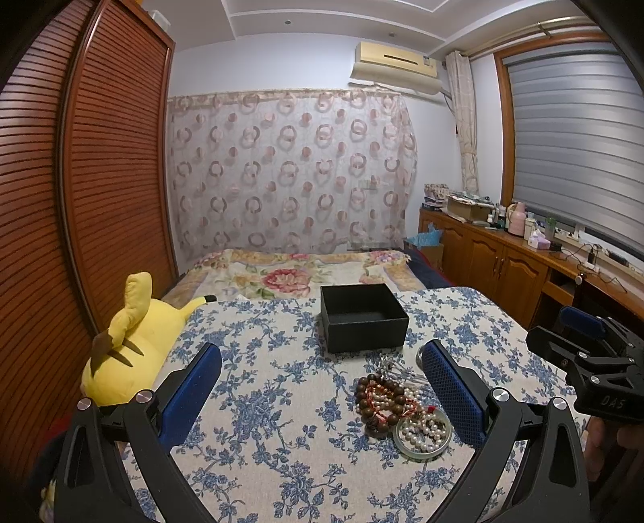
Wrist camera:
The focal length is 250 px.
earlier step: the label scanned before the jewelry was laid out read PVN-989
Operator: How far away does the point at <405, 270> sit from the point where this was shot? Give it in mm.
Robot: 1383
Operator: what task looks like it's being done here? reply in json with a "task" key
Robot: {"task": "probably putting the beaded jewelry into the black box"}
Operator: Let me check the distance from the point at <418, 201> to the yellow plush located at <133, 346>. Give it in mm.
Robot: 2503
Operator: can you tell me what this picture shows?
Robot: a bedroom seen from a gripper camera, with a black open box and some beaded jewelry on a blue floral cloth, a yellow plush to the left, and a bed and wooden cabinets behind.
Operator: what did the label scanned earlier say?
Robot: the label read PVN-989.
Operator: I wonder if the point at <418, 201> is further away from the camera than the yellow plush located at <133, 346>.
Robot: Yes.
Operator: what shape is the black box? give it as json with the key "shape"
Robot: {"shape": "rectangular"}
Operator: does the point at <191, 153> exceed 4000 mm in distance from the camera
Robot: No.
